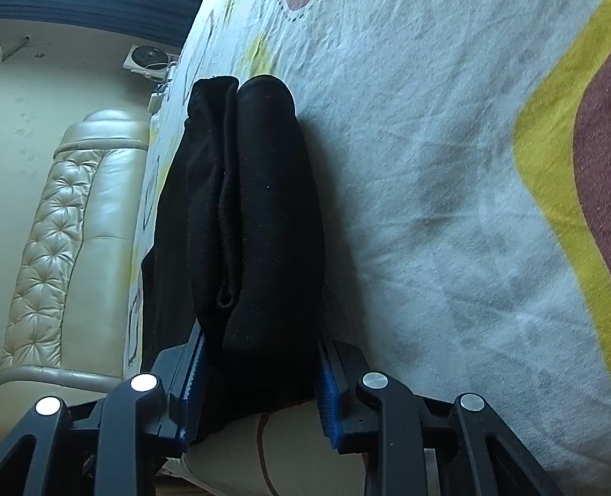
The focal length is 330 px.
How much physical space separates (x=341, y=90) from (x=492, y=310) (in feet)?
0.410

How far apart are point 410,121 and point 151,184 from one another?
46.28 inches

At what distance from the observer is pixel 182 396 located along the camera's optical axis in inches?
2.91

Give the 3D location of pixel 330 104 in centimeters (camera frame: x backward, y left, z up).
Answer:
(-15.9, -1.4, 7.4)

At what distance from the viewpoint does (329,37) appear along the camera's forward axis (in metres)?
0.166

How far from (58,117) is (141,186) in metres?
1.203

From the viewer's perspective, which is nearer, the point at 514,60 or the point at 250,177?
the point at 514,60

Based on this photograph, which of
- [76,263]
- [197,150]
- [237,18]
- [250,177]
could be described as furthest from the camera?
[76,263]

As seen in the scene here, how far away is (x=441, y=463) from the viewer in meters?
0.065

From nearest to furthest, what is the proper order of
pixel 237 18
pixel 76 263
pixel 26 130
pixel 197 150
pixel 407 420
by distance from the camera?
pixel 407 420, pixel 197 150, pixel 237 18, pixel 76 263, pixel 26 130

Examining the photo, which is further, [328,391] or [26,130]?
[26,130]

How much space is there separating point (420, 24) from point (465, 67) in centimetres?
3.5

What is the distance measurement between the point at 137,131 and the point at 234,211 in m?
1.844

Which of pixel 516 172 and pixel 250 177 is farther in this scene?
pixel 250 177

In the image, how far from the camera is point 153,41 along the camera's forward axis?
2.366 meters

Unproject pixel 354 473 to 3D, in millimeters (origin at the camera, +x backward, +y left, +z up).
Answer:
(-103, -21, -85)

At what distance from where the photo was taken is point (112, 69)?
86.83 inches

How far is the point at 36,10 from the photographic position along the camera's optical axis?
5.309 ft

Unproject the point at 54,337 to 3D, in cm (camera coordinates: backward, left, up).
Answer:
(-92.7, 91.3, -34.8)

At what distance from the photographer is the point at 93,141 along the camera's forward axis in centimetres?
145.5

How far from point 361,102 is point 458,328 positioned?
10.4cm

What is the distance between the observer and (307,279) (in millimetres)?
104

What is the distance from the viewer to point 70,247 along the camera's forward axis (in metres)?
1.153
